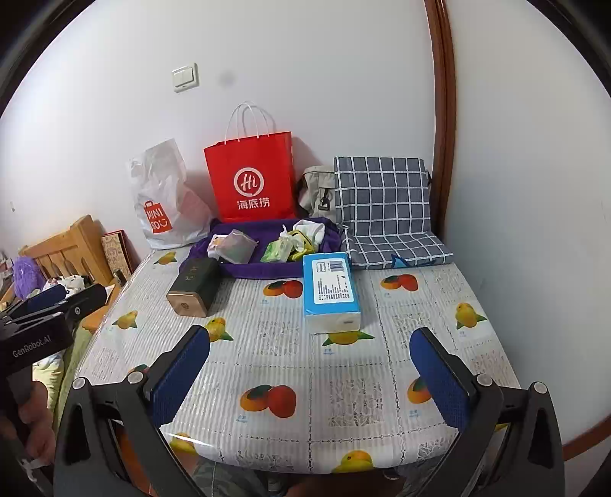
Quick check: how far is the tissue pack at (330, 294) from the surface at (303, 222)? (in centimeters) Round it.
29
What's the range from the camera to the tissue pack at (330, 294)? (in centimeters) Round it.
39
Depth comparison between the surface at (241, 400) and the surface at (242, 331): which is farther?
surface at (242, 331)
